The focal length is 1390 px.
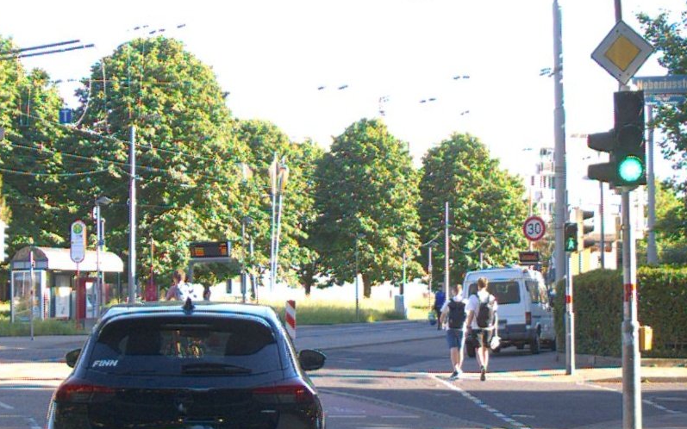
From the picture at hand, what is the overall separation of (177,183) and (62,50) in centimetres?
3258

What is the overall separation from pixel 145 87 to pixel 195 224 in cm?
687

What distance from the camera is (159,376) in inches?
305

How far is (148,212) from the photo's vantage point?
6683 centimetres

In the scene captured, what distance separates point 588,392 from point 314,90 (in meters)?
11.6

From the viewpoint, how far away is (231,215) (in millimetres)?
69503

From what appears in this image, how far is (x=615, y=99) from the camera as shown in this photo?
41.9ft

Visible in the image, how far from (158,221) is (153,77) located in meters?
6.76

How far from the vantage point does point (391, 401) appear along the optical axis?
19.9 m

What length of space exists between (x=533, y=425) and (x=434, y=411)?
7.19 feet

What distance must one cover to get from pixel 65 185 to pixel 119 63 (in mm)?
10770

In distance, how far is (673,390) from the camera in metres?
22.6

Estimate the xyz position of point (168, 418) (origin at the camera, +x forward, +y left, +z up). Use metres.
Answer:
(7.71, 0.98, -1.09)

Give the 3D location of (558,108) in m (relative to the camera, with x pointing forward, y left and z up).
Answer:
(34.11, -5.18, 2.43)

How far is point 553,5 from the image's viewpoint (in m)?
34.2

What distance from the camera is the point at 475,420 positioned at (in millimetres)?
17090

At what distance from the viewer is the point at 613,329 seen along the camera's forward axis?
2970cm

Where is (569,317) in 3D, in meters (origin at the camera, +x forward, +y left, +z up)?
(28.01, -4.49, -1.97)
